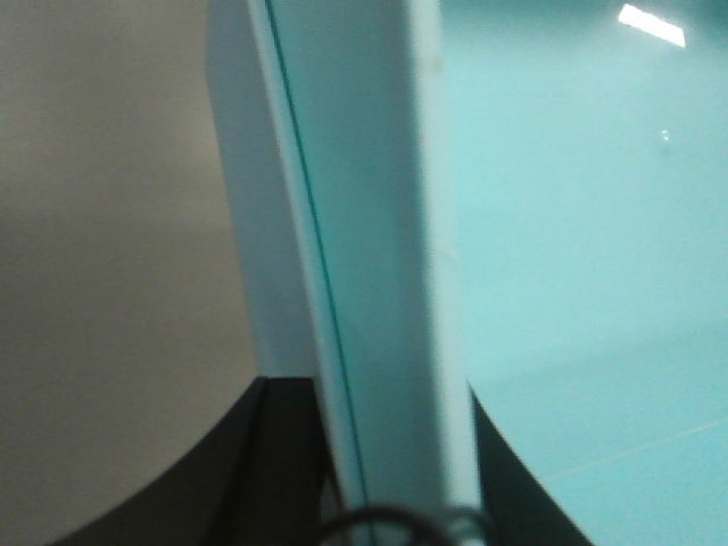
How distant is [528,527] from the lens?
0.06 m

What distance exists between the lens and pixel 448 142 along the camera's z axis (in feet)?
0.62

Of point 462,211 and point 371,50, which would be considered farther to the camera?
point 462,211

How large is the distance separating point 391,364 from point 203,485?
0.03m

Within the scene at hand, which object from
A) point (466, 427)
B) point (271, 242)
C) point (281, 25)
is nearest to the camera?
point (466, 427)

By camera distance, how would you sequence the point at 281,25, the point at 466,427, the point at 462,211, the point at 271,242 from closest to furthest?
the point at 466,427
the point at 281,25
the point at 271,242
the point at 462,211

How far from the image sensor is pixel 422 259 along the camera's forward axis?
64mm

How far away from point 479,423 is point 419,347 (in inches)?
0.88

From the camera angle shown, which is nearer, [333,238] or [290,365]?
[333,238]

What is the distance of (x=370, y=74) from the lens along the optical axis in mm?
70

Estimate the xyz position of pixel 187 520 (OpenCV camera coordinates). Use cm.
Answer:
(-1.8, 3.0, 6.3)

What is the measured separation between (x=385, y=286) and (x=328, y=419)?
2.5 centimetres

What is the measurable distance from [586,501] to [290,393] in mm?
161

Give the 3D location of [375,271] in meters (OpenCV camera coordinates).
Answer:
(0.003, 0.003, 0.075)

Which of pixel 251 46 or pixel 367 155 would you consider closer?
pixel 367 155

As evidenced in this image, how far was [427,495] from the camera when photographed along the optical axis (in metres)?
0.07

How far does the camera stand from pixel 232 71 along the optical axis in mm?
145

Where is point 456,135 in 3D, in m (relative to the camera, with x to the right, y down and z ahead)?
(0.036, -0.038, 0.191)

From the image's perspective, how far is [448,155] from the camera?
0.19m

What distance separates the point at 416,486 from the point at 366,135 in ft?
0.15

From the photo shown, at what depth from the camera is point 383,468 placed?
0.08 meters

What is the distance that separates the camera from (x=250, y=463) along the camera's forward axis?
0.256 ft

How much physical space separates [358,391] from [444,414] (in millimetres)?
18
